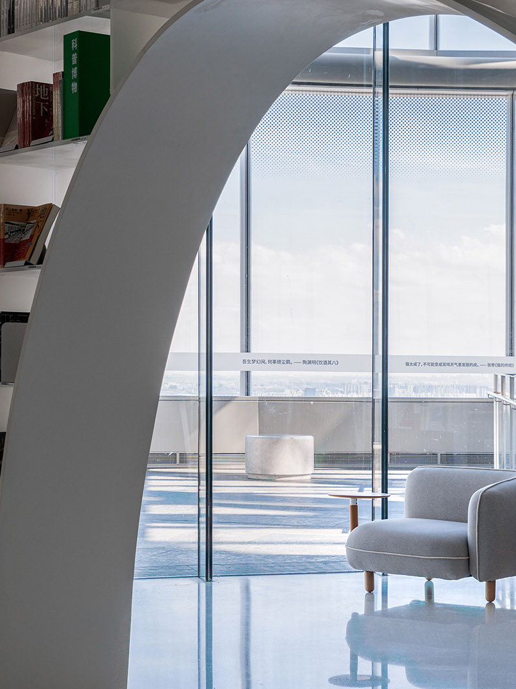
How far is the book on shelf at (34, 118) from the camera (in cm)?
435.2
